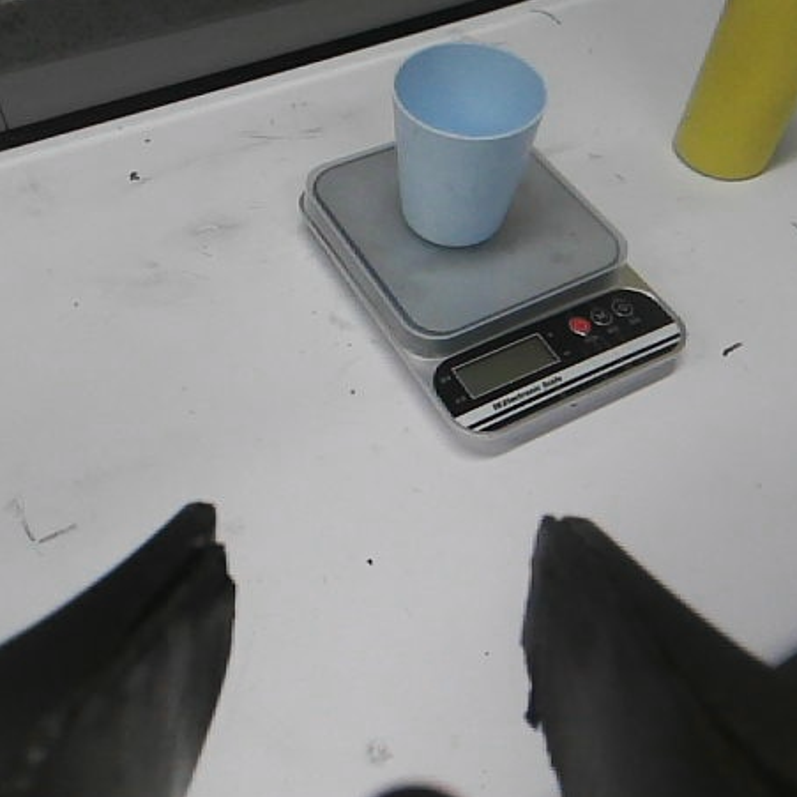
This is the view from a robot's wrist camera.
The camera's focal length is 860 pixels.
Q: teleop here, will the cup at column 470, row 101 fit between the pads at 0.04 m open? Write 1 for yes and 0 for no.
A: 0
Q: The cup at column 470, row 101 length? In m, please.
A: It comes to about 0.100 m.
